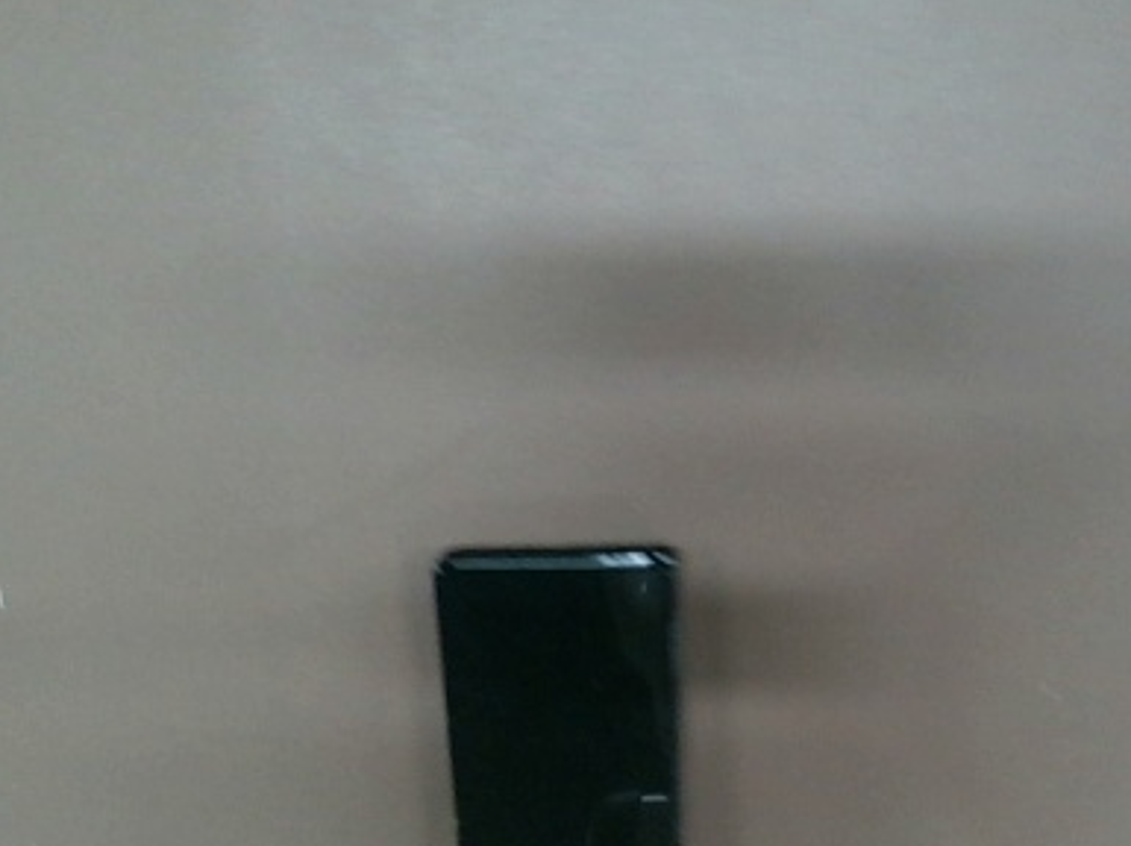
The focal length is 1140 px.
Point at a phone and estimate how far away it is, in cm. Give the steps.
Pixel: (556, 630)
Endpoints: (453, 776), (676, 774)
Apparent size = √((676 - 453)² + (776 - 774)²) = 223 px
Physical size ≈ 7.0 cm
Depth = focal length · physical size / apparent size = 1140 · 7.0 / 223 = 35.8 cm
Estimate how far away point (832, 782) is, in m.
0.363
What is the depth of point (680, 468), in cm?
33.0
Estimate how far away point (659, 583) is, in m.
0.331
